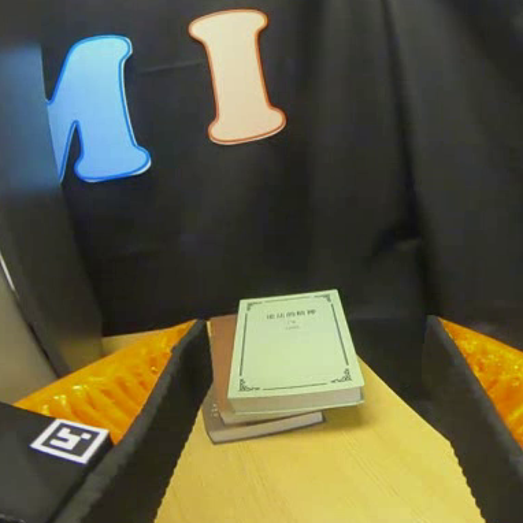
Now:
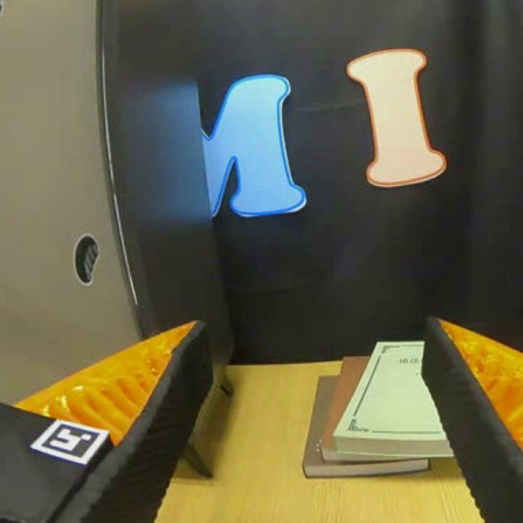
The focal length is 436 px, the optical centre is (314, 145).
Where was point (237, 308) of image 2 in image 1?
[96, 277]
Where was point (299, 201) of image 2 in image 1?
[143, 163]
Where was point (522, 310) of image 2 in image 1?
[367, 259]
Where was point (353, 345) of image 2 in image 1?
[214, 304]
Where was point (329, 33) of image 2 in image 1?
out of view
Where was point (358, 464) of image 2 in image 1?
[258, 424]
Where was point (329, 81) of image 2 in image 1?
[170, 40]
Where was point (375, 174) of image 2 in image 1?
[217, 132]
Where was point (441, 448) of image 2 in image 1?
[332, 400]
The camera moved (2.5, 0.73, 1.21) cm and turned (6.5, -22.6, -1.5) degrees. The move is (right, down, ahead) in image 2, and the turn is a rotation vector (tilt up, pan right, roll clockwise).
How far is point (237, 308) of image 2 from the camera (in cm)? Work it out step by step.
In image 1: (96, 277)
Lens distortion: too large to triangulate
Depth ≈ 83.8 cm
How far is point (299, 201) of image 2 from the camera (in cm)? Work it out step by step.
In image 1: (143, 163)
Lens distortion: too large to triangulate
Depth ≈ 85.5 cm
